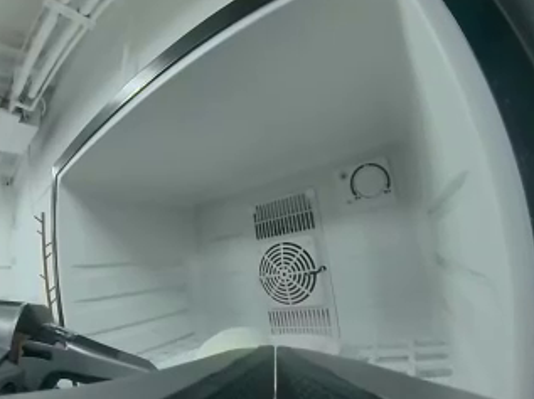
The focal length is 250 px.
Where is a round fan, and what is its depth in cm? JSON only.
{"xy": [287, 271], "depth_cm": 31.7}
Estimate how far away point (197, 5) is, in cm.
119.9
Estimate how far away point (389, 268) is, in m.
0.267
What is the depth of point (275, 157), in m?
0.287
